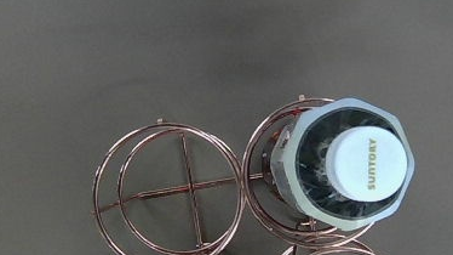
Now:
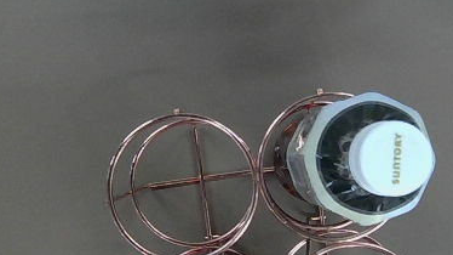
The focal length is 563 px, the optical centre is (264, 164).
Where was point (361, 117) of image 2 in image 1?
[339, 123]
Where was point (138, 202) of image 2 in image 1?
[127, 212]
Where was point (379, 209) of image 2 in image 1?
[361, 214]
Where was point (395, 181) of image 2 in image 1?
[371, 186]
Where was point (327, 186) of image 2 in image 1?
[307, 192]
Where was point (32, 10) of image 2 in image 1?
[17, 23]
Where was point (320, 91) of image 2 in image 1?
[302, 97]
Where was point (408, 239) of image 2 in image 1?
[399, 242]
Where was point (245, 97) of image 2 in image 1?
[232, 105]
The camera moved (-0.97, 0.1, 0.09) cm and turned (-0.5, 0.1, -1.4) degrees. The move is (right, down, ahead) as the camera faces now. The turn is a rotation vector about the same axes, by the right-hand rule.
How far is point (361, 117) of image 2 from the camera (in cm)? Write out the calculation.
In image 1: (339, 123)
Lens distortion: small
Without the rotation = (339, 123) rotated by (0.5, -0.1, 1.4) degrees = (339, 120)
Disparity in x = 339 - 361 = -22 px
Pixels from centre = 339 - 264 = 75 px
Depth = (focal length * move right - pixels from centre * move ahead) / disparity = (563 * (-0.97) - 75 * 0.09) / (-22) = (-546.11 - 6.75) / (-22) = -552.86 / (-22) = 25.1 cm
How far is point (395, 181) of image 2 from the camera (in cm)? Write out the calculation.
In image 1: (371, 186)
Lens distortion: small
Without the rotation = (371, 186) rotated by (0.5, -0.1, 1.4) degrees = (369, 184)
Disparity in x = 369 - 395 = -26 px
Pixels from centre = 369 - 264 = 105 px
Depth = (focal length * move right - pixels from centre * move ahead) / disparity = (563 * (-0.97) - 105 * 0.09) / (-26) = (-546.11 - 9.45) / (-26) = -555.56 / (-26) = 21.4 cm
